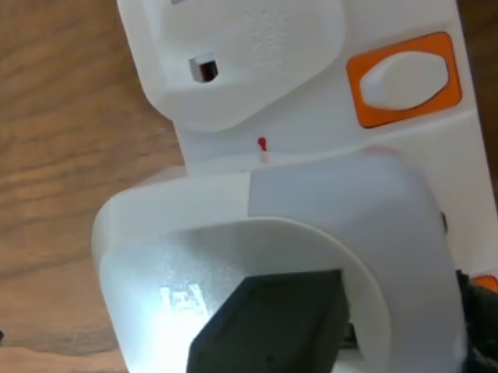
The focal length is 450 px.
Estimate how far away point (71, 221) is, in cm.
16.4
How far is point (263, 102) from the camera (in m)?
0.099
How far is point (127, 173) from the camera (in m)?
0.150
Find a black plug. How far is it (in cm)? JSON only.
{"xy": [264, 347], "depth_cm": 5.2}
